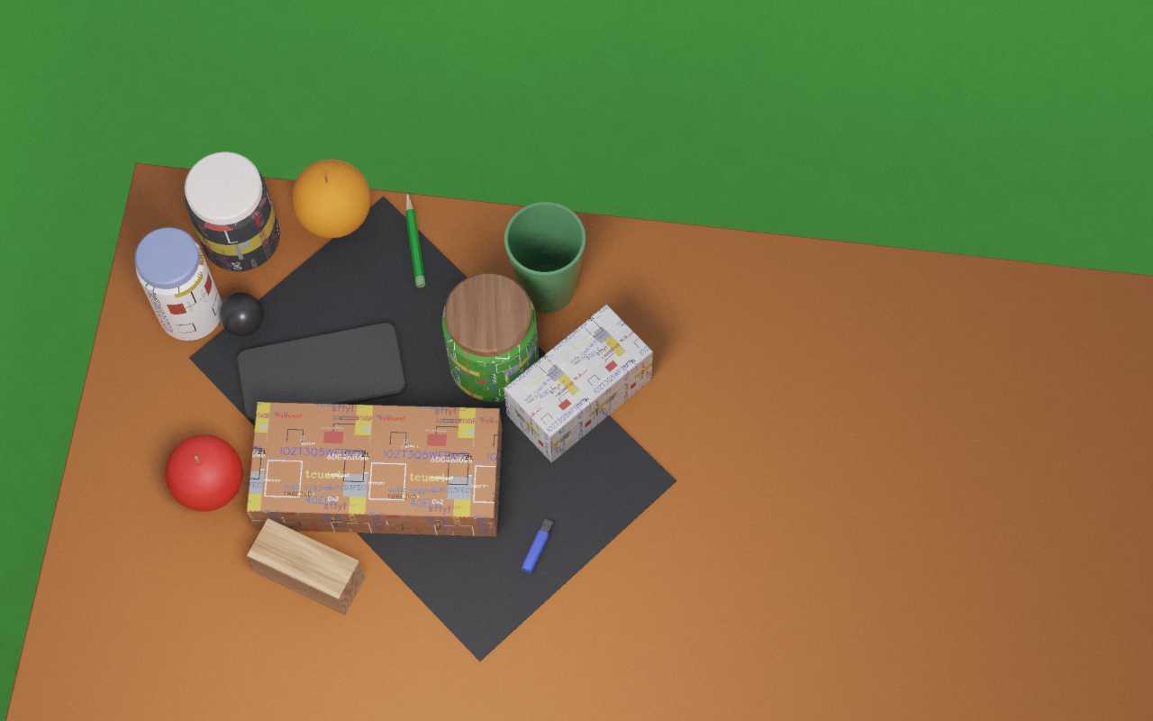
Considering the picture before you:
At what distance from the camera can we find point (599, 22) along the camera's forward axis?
2952mm

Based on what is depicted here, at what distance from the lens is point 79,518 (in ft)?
6.677

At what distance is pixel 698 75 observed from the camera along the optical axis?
9.573 ft

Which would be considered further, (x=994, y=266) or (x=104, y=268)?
(x=104, y=268)

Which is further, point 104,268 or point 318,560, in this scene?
point 104,268

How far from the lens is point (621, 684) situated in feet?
6.453

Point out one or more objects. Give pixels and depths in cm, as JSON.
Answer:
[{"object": "jar", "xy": [231, 212], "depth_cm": 202.6}, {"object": "block", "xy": [306, 566], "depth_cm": 195.8}]

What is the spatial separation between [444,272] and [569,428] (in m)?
0.228

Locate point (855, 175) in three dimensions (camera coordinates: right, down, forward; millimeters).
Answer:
(369, -245, 2856)

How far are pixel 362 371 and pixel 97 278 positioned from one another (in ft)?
2.804

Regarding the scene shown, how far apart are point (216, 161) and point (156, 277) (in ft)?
0.448

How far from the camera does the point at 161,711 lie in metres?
1.963

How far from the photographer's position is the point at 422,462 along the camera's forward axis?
1.990 meters

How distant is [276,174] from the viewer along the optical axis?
112.92 inches

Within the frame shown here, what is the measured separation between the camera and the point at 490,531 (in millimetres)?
2006

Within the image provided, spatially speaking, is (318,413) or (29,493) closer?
(318,413)

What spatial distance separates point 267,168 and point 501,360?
0.992 m

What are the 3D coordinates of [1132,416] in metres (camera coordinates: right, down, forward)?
(0.531, 0.054, 2.060)
